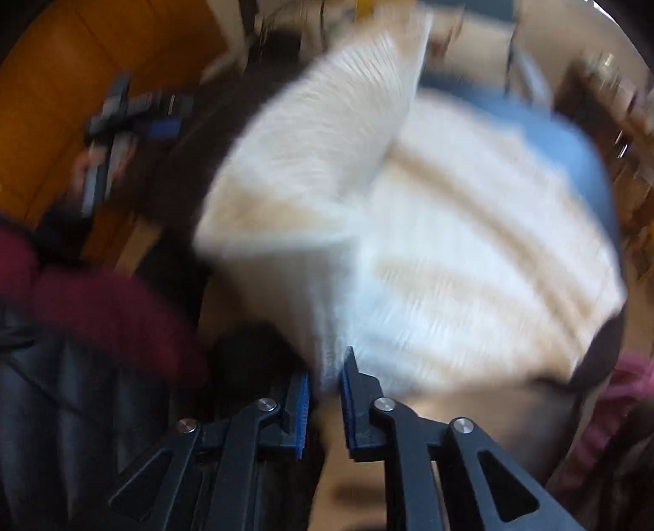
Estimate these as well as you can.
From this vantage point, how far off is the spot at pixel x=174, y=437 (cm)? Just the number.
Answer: 5.7
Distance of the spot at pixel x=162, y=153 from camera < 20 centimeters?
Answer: no
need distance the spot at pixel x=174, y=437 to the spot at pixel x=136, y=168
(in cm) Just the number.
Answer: 69.2
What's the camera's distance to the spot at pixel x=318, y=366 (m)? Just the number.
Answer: 0.104
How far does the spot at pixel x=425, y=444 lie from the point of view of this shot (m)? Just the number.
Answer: 0.057
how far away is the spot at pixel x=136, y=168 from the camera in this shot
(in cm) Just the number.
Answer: 50.1
